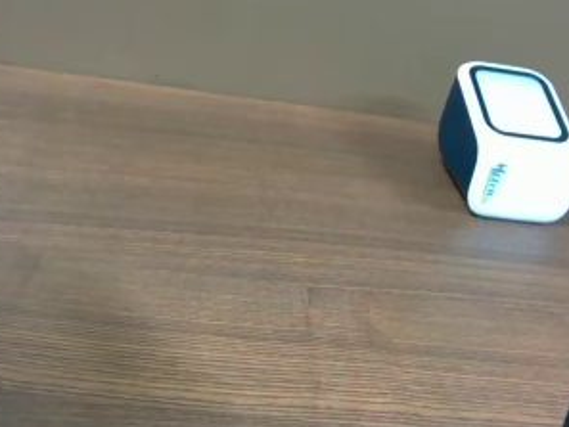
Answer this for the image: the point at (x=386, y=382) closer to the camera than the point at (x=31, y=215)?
yep
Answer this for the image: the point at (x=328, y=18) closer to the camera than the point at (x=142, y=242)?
nope
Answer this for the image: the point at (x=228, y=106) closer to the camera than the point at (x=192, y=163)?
nope
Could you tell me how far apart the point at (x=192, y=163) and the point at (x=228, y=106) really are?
120 mm
